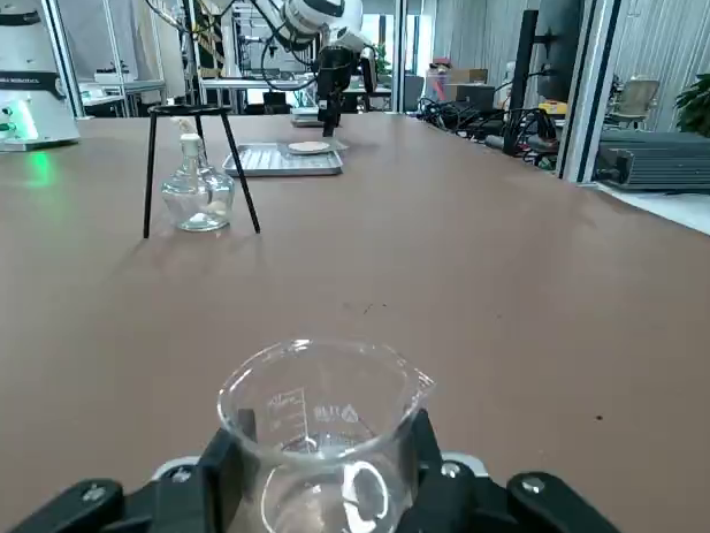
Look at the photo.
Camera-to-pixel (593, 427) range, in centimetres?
22.0 centimetres
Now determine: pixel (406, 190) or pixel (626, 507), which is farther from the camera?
pixel (406, 190)
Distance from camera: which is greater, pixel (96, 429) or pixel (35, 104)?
pixel (35, 104)
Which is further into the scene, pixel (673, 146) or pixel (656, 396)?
pixel (673, 146)
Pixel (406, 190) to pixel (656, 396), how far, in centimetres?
45.3 centimetres
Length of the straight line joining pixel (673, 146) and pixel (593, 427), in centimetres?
67.8 centimetres
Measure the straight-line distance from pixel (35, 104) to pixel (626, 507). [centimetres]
116.2 centimetres
